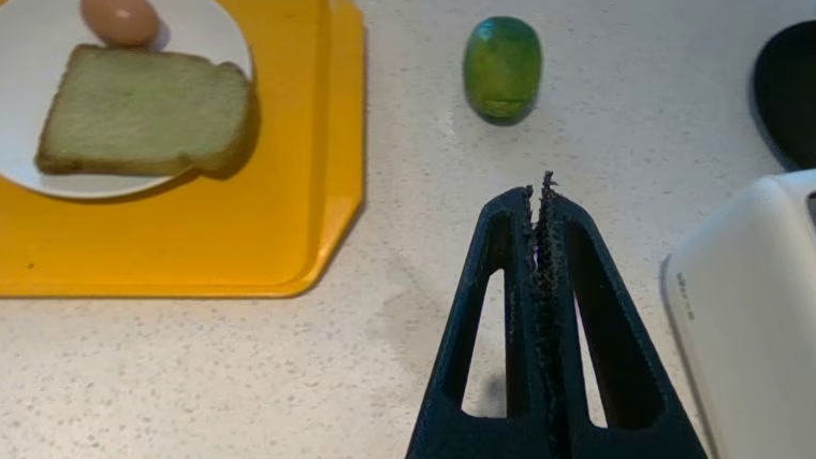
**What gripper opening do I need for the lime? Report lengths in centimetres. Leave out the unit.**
6.0

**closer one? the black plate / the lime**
lime

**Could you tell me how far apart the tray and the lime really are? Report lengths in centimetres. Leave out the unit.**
31.0

